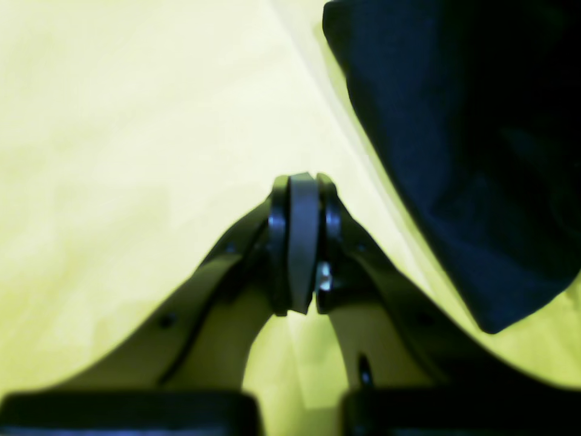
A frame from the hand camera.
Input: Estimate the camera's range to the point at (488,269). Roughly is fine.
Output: 19 centimeters
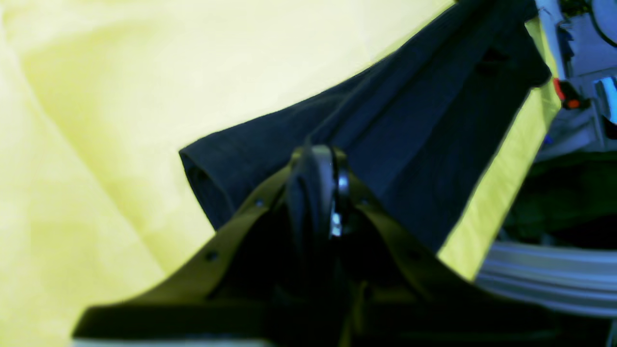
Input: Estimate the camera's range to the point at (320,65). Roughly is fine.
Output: 20 centimeters
